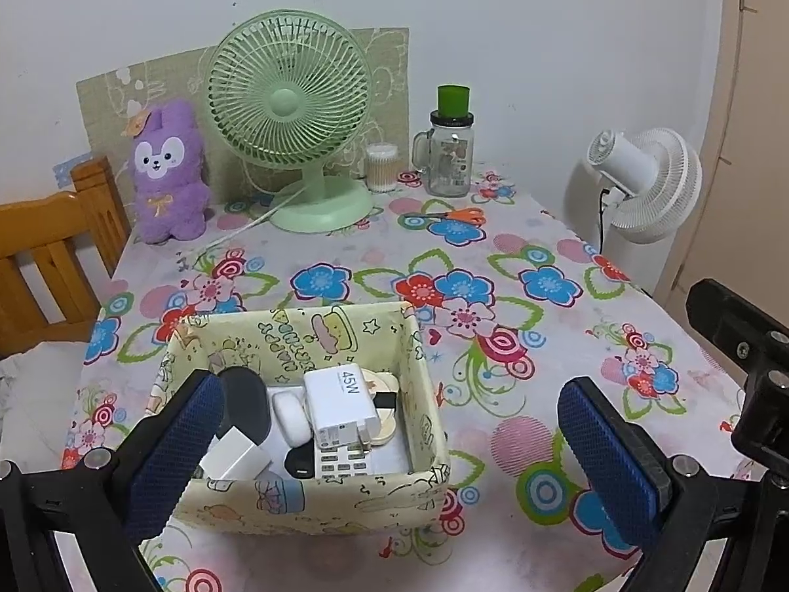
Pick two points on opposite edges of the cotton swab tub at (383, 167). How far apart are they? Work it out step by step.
Actual size ≈ 8.7 cm
Edges: (383, 143), (383, 191)
Apparent size = 191 - 143 = 48 px
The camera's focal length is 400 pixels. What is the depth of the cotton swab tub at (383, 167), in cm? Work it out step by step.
Depth = focal length × actual size / apparent size = 400 × 8.7 / 48 = 72.5 cm
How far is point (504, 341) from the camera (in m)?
0.410
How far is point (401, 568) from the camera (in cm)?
22.5
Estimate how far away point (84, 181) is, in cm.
53.6
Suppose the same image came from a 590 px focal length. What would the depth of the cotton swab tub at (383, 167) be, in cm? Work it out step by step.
Depth = focal length × actual size / apparent size = 590 × 8.7 / 48 = 106.9 cm
